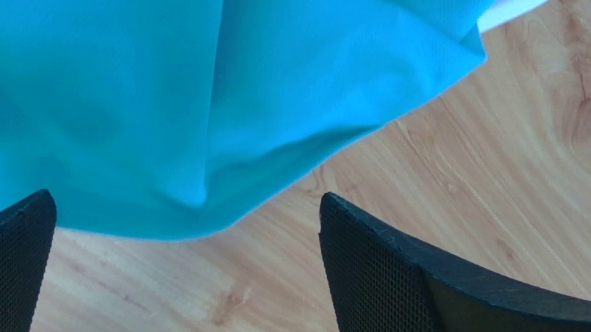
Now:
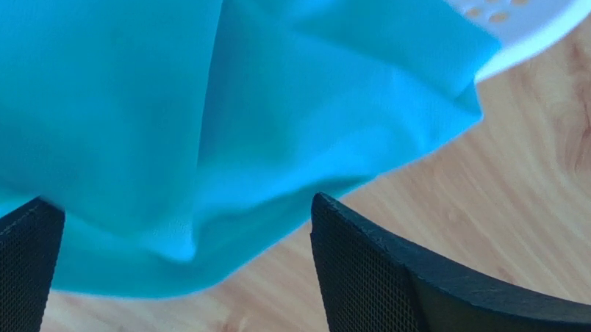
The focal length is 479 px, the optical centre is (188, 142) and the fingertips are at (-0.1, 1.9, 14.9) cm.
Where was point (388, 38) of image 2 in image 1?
out of view
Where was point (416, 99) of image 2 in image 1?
[422, 41]
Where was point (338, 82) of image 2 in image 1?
[346, 22]
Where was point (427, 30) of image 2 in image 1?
out of view
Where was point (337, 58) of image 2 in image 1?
out of view
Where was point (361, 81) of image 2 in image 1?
[368, 22]
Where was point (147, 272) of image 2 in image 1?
[157, 215]
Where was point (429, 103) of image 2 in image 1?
[434, 46]
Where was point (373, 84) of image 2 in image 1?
[380, 25]
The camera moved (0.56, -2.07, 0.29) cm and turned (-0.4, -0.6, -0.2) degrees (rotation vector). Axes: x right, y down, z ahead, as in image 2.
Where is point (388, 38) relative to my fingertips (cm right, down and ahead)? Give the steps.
Same point in image 1: out of view, so can't triangulate
Estimated depth ≈ 15.5 cm
Right of the camera = (x − centre x) × depth ÷ focal length = (388 − 188) × 15.5 ÷ 479 = 6.5 cm
Down from the camera = (y − centre y) × depth ÷ focal length = (38 − 142) × 15.5 ÷ 479 = -3.4 cm
Offset = (right, down, depth) − fingertips = (6.5, -3.4, 15.5) − (-0.1, 1.9, 14.9) = (6.6, -5.3, 0.6) cm
Between the fingers? no
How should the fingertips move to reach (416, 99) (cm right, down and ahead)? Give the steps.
Same point in image 1: (422, 41)
Lens distortion: small
With the camera's turn undone = (422, 41) rotated by (0.4, 0.6, 0.2) degrees = (429, 38)
Parallax in y = 38 − 99 = -61 px
Pixels from centre = 38 − 142 = -104 px
Depth = (focal length × move down − pixels from centre × move ahead) ÷ parallax = (479 × (-2.07) − (-104) × 0.29) ÷ (-61) = (-991.53 − (-30.16)) ÷ (-61) = -961.37 ÷ (-61) = 15.8 cm
Right of the camera = (x − centre x) × depth ÷ focal length = (416 − 188) × 15.8 ÷ 479 = 7.5 cm
Down from the camera = (y − centre y) × depth ÷ focal length = (99 − 142) × 15.8 ÷ 479 = -1.4 cm
Offset = (right, down, depth) − fingertips = (7.5, -1.4, 15.8) − (-0.1, 1.9, 14.9) = (7.6, -3.3, 0.9) cm
Between the fingers? no
